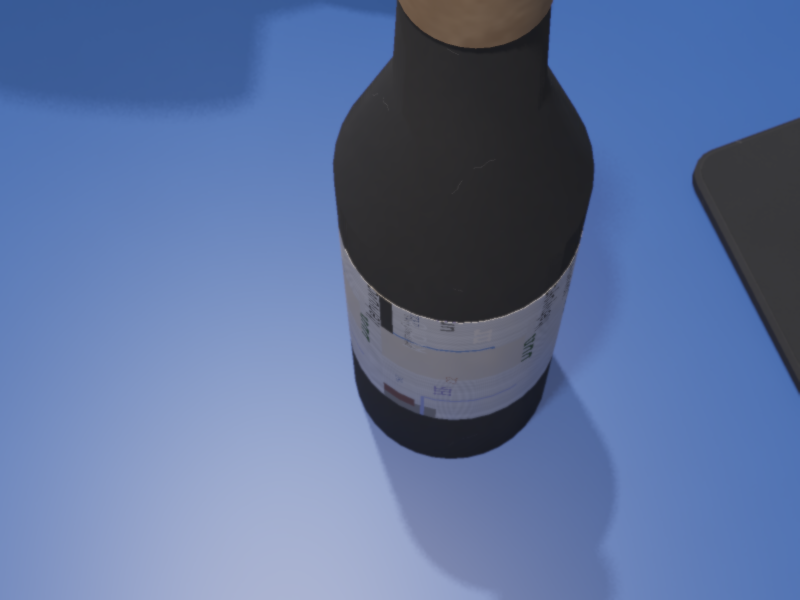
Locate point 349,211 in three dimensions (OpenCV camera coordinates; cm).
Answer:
(-1.1, -2.0, 35.2)

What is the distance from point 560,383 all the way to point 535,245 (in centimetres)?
14.7

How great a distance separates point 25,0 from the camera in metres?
0.538

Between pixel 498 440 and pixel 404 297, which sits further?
pixel 498 440

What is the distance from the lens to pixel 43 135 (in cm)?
51.8

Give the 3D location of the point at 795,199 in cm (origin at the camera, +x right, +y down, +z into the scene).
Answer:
(12.6, -3.2, 49.8)

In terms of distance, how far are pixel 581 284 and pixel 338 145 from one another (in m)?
0.160

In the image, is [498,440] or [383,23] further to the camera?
[383,23]

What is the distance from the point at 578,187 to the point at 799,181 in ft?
0.582

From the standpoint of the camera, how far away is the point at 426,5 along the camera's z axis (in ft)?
0.905

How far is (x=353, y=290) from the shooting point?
0.392 meters

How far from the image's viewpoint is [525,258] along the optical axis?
1.134 feet

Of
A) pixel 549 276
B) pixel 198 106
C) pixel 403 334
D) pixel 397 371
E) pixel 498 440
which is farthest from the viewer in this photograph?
pixel 198 106

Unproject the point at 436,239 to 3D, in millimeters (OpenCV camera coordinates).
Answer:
(8, -13, 338)

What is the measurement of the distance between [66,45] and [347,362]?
0.491 ft

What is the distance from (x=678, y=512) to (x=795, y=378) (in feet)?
0.182

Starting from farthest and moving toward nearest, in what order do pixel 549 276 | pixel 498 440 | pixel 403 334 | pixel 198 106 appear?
pixel 198 106 > pixel 498 440 > pixel 403 334 > pixel 549 276

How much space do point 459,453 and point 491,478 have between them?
0.013m

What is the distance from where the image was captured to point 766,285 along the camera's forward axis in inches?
19.19

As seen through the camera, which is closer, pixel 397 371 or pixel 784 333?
pixel 397 371

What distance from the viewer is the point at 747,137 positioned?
50.8 centimetres

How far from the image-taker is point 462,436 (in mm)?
455

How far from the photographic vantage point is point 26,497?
1.550 ft
